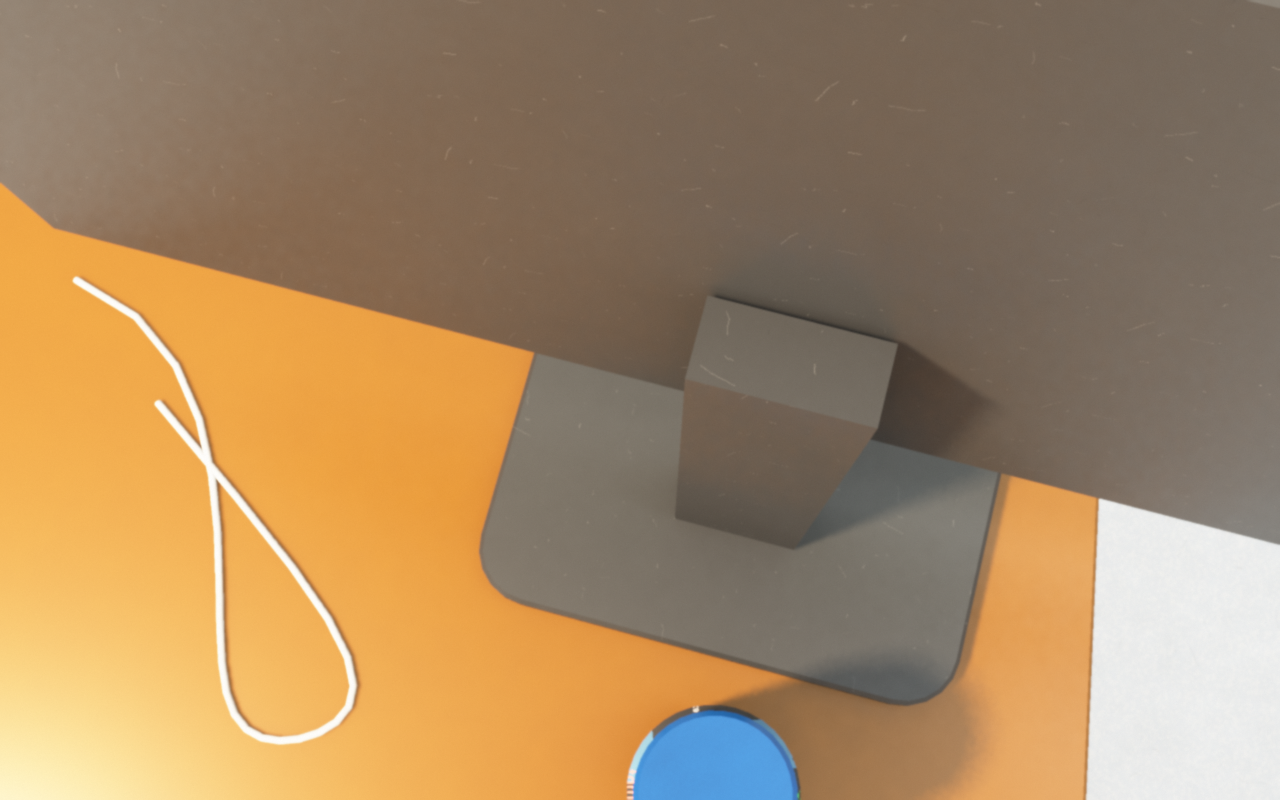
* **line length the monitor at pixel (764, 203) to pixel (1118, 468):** 21 cm.
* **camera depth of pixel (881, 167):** 32 cm.
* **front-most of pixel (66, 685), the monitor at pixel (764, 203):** The monitor at pixel (764, 203).
